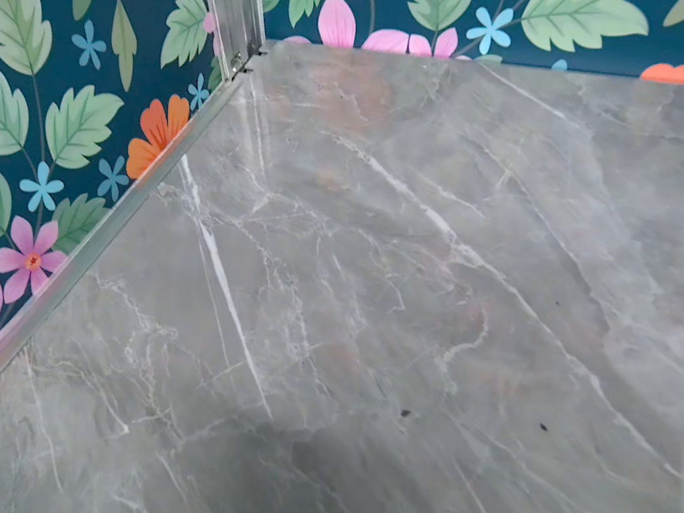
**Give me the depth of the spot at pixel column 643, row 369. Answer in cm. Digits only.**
22.2

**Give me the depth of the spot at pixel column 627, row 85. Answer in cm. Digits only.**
37.3

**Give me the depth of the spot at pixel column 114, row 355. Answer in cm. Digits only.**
22.2

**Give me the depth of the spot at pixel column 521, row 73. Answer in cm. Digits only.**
38.9

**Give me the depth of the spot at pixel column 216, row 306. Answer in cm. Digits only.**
24.3

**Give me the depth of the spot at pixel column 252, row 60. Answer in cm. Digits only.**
43.0

